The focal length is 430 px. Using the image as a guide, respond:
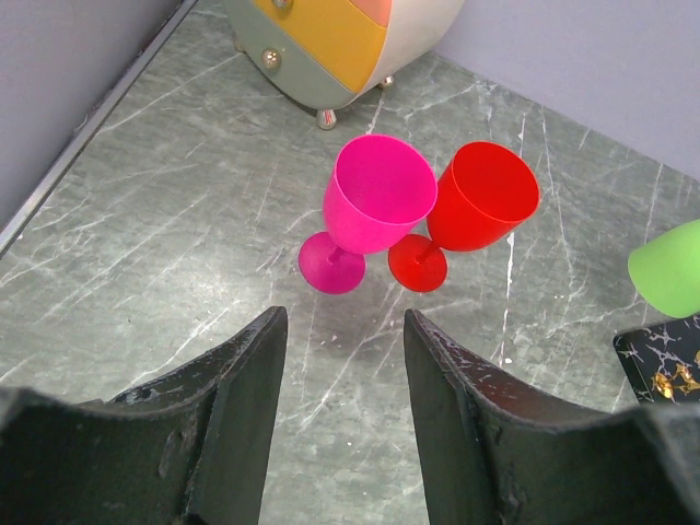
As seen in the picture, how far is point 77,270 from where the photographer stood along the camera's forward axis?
0.393 metres

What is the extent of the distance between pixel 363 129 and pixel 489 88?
0.254 meters

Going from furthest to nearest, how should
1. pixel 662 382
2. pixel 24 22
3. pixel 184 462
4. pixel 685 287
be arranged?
pixel 662 382
pixel 685 287
pixel 24 22
pixel 184 462

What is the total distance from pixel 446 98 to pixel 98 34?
0.452 metres

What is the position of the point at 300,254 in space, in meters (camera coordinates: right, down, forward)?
(-0.053, -0.012, 0.464)

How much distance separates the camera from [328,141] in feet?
1.767

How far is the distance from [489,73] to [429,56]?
0.337ft

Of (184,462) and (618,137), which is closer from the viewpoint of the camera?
(184,462)

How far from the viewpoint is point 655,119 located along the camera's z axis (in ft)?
2.205

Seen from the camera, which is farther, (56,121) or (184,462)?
(56,121)

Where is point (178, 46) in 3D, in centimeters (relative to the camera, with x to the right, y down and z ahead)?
(-21.3, -27.4, 53.1)

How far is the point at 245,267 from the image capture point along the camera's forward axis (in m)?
0.442

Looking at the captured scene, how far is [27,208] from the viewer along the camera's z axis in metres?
0.408

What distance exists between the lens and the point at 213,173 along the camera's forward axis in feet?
1.557

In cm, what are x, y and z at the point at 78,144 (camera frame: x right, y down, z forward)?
(-28.6, -12.7, 44.7)

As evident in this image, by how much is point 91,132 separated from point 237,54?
0.691 feet

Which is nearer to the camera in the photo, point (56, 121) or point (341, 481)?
point (341, 481)

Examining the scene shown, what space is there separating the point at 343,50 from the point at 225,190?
191 mm

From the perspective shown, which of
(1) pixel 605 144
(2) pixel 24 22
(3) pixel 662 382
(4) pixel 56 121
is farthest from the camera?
(1) pixel 605 144

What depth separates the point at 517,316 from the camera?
51.6cm

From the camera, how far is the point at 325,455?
0.392 m

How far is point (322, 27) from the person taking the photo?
42.4 centimetres

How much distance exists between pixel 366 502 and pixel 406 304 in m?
0.201
